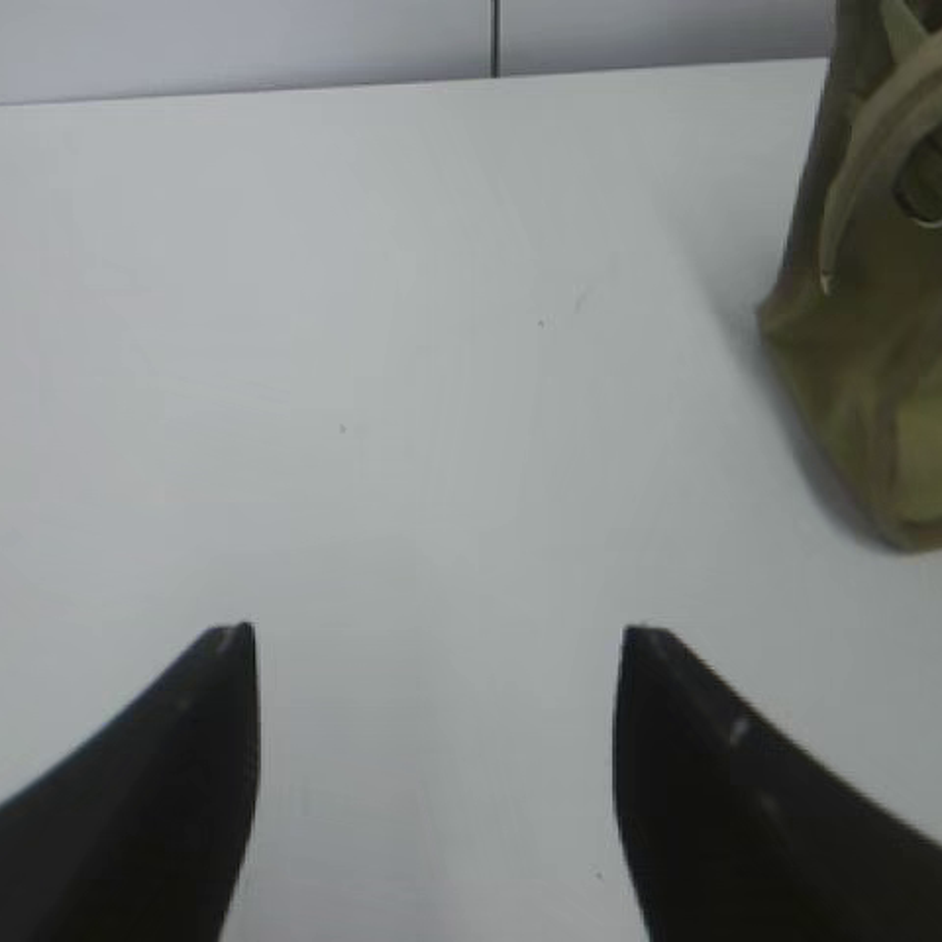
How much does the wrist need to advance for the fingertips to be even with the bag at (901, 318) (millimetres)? 293 millimetres
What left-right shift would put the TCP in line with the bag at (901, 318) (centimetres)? right 20 centimetres
